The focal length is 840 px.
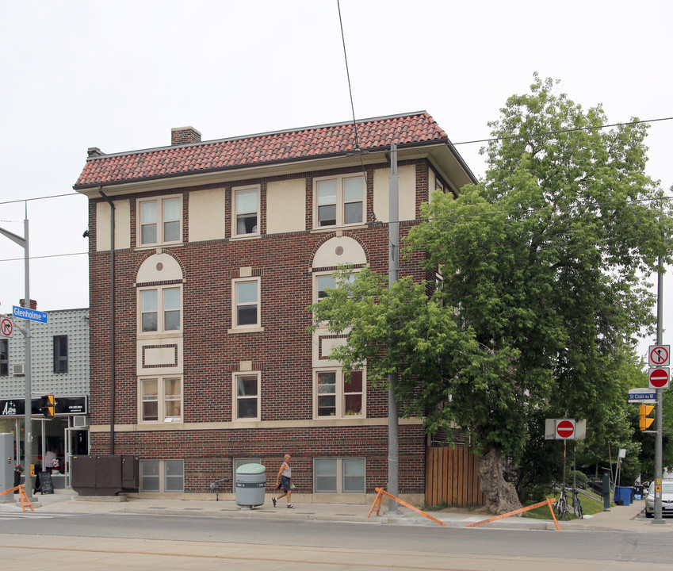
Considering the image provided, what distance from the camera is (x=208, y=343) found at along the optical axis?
27344 millimetres

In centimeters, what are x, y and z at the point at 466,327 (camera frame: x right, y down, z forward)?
(336, 110, 2181)

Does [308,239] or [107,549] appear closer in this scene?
[107,549]

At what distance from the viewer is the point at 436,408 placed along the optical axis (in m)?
22.8

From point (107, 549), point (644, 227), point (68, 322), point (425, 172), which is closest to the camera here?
point (107, 549)

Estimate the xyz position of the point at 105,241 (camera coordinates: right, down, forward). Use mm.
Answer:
(-8008, -1522, 29172)

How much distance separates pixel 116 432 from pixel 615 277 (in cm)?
1671

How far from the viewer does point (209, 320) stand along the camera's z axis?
90.0ft

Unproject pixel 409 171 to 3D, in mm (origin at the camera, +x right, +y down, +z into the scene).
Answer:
(2211, -3448, 25562)

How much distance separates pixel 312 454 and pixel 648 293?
1088 centimetres

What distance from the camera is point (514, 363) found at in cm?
2216

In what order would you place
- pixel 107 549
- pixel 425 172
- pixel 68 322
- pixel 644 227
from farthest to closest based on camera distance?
pixel 68 322, pixel 425 172, pixel 644 227, pixel 107 549

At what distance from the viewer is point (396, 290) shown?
70.2 feet

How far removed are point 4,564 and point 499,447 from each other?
12.9 meters

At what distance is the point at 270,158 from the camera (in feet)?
87.7

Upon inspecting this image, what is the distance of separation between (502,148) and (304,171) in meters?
6.56

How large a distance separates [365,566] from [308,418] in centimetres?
1331

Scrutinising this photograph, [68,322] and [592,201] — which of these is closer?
[592,201]

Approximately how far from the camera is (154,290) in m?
28.4

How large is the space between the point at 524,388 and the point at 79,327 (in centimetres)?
1682

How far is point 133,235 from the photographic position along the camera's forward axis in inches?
1133

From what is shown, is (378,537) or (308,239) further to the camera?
(308,239)

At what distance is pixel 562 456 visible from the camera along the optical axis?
2562cm
